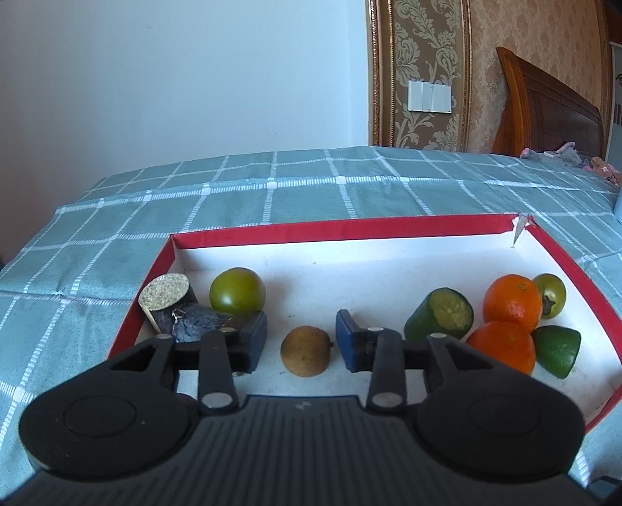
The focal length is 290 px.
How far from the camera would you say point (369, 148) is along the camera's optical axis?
49.6 cm

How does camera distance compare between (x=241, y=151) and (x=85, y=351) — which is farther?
(x=241, y=151)

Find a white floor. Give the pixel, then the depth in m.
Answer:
[350, 276], 0.205 m

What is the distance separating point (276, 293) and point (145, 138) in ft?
2.051

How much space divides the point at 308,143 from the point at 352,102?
0.554ft

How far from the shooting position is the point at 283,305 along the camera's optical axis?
18.4 centimetres

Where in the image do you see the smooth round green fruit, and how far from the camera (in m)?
(237, 291), 0.156 m

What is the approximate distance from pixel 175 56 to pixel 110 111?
207mm

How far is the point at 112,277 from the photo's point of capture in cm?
21.7

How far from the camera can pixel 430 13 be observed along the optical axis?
1.826 feet

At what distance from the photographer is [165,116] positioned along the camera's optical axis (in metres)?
0.594

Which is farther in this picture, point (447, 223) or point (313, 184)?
point (313, 184)

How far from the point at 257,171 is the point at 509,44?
1177mm

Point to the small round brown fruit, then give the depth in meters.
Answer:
[306, 351], 0.132 meters

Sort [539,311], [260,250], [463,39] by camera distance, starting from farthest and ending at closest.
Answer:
[463,39], [260,250], [539,311]

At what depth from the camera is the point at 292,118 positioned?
0.696 m

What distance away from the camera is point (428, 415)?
0.051 meters

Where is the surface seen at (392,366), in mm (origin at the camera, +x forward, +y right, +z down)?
(74, 25, 34)

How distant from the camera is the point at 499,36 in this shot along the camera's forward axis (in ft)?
2.269

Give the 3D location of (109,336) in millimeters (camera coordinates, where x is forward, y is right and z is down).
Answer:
(163, -136, 63)
